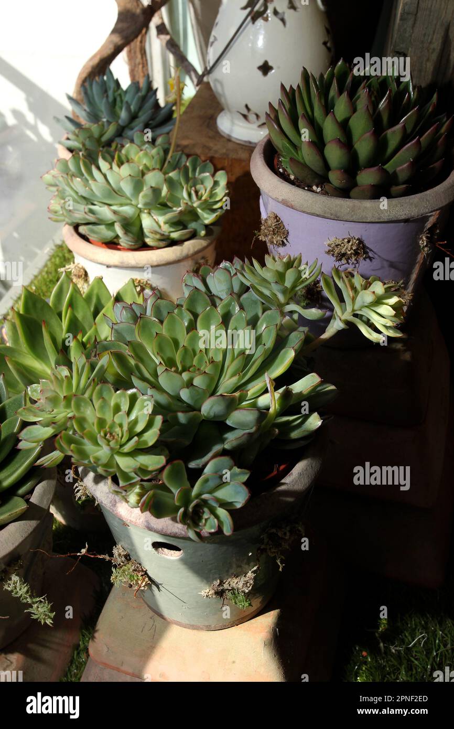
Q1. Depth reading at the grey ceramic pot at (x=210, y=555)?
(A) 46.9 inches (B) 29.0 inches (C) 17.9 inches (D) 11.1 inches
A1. (B)

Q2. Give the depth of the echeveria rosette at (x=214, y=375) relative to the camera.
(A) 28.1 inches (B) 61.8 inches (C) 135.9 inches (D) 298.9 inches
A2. (A)

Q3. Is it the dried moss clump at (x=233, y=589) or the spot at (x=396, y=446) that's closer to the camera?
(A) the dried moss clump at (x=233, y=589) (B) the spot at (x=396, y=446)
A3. (A)

